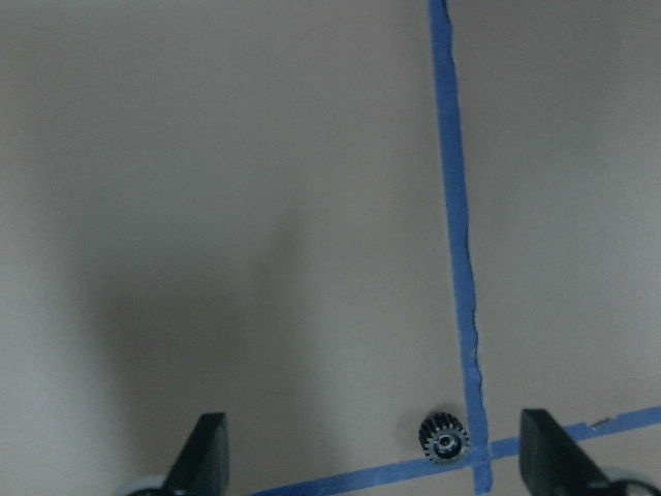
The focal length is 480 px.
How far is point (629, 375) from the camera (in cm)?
23.6
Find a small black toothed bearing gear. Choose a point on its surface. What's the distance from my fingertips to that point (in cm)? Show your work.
Where the fingertips would meet: pixel (370, 421), depth ≈ 16.0 cm
Small black toothed bearing gear: pixel (444, 438), depth ≈ 22.6 cm
Forward = object depth - fingertip depth = 22.6 - 16.0 = 6.6 cm
Right of the fingertips ≈ 4.0 cm
Down from the fingertips ≈ 3.2 cm
Straight-line distance = √(forward² + right² + down²) = √(6.6² + 4.0² + 3.2²) = 8.4 cm
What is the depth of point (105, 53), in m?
0.191
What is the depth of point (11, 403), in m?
0.210
